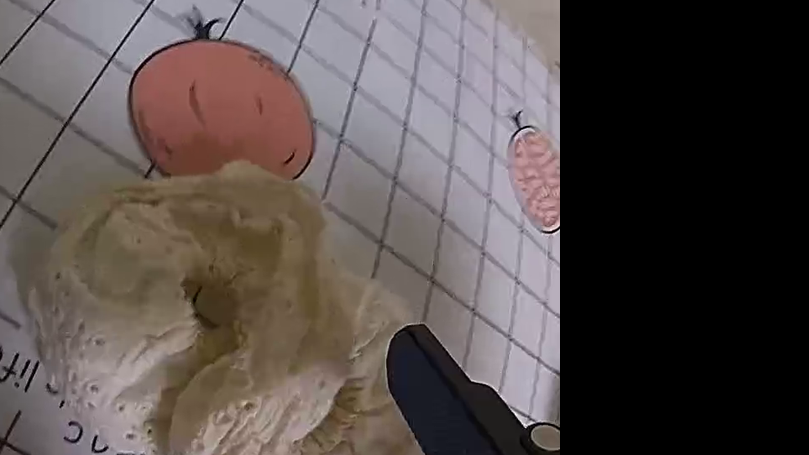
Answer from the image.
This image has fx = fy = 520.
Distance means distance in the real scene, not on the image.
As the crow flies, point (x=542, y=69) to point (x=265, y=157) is 256 mm.
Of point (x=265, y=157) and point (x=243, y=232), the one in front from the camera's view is point (x=243, y=232).
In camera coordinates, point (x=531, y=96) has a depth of 296 mm.
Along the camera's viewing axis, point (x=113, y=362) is 109 mm out.
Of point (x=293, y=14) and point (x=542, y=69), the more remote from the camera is point (x=542, y=69).
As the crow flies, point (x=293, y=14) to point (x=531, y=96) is 182 mm.
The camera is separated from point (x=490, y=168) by 245 mm.
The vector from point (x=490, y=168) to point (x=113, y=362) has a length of 207 mm.
